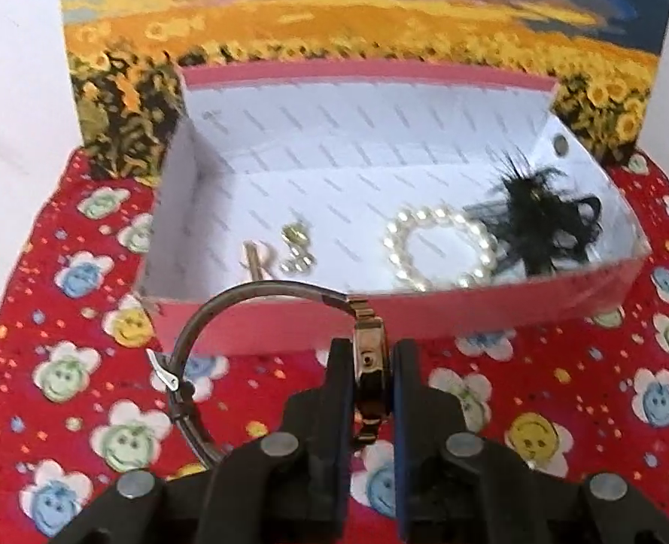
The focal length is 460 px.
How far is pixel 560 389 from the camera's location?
223 mm

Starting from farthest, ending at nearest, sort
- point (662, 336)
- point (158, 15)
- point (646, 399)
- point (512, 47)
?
point (512, 47), point (158, 15), point (662, 336), point (646, 399)

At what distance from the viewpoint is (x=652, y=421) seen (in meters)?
0.20

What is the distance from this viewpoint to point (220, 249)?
286 millimetres

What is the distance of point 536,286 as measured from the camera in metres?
0.21

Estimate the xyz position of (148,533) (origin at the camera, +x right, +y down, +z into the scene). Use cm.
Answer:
(-3.1, 4.3, 6.3)

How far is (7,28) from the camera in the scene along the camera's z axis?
0.28 m

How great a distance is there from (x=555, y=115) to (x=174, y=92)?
288 mm

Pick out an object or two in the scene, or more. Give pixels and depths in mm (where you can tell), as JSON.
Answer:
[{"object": "gold-cased wristwatch", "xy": [366, 365], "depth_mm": 108}, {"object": "red smiley-flower cloth", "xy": [605, 380], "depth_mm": 225}, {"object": "pearl bracelet", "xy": [439, 256]}, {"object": "pink box", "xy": [454, 308], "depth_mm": 220}]

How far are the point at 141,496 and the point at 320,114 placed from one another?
11.44 inches

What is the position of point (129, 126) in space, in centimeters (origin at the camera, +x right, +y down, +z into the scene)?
(-15.8, -10.7, 31.4)

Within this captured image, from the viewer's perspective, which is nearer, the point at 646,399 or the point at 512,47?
the point at 646,399

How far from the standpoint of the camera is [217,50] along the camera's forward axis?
0.941 feet

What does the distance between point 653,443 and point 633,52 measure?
0.32m

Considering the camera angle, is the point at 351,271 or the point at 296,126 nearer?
the point at 351,271

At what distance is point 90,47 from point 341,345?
29.4 centimetres

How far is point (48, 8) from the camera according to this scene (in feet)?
0.91

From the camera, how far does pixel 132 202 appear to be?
32.0cm
